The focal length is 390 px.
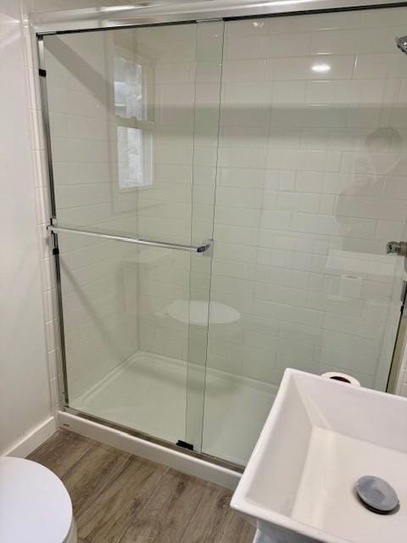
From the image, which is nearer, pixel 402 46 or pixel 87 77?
pixel 402 46

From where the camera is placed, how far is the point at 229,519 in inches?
61.1

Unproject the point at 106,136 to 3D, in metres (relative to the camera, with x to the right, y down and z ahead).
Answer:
(-0.52, -0.73, 2.10)

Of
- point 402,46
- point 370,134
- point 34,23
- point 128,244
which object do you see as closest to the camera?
point 402,46

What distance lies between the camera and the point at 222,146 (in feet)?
7.12

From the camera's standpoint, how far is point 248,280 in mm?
2285

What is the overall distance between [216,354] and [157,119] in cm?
144

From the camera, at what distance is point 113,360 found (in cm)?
237

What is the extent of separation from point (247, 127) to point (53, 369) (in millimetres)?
1629

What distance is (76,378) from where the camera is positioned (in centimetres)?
212

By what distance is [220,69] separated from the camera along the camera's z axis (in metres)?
1.83

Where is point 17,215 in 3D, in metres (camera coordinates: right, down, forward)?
(-0.78, -0.23, 1.62)

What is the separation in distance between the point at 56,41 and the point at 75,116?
323 mm

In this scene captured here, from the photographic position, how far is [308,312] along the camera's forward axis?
2.18 meters

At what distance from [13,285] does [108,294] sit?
700mm

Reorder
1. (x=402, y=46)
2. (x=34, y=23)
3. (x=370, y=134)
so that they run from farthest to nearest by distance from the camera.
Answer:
1. (x=370, y=134)
2. (x=34, y=23)
3. (x=402, y=46)

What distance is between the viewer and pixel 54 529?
1.03 metres

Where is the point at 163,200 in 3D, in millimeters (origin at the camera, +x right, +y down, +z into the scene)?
(-244, -430, 2352)

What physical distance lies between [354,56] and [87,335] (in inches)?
77.2

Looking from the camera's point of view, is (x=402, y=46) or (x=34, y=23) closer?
(x=402, y=46)

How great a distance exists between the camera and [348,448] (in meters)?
0.96

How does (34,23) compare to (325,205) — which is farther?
(325,205)

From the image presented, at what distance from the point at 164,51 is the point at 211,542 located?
2.32 metres
